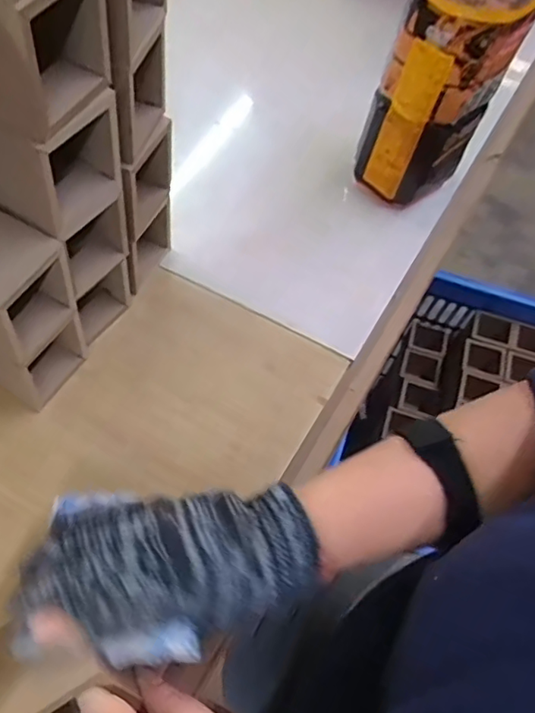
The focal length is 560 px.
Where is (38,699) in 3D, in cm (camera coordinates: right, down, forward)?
(-10.4, 15.7, 22.2)

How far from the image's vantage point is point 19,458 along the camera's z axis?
373mm

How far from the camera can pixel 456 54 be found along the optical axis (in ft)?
1.485

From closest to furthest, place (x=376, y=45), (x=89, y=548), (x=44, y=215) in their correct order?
(x=89, y=548) → (x=44, y=215) → (x=376, y=45)

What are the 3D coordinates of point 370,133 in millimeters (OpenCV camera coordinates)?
(81, -185, 535)

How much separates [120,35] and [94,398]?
228 millimetres

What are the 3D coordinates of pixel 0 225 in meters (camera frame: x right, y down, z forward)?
(-0.165, -0.078, 0.334)

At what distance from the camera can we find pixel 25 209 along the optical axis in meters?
0.333

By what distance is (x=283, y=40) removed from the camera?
72.1 centimetres

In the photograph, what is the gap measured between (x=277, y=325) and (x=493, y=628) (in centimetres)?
29.2

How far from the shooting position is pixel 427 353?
99.5 centimetres

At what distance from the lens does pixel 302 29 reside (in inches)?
27.18

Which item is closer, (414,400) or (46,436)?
(46,436)

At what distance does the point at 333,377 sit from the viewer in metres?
0.454

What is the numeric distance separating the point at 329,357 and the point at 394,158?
190 mm

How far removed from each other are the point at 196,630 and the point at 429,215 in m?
0.442

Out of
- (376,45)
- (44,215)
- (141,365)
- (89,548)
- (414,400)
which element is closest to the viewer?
(89,548)

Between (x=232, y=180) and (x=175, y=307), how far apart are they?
165mm

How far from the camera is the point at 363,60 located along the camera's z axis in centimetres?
66.5

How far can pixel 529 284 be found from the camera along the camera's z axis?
1492 millimetres

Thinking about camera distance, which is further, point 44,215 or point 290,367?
point 290,367

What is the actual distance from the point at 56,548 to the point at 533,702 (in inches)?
8.49

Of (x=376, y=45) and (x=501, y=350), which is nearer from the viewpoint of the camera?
(x=376, y=45)
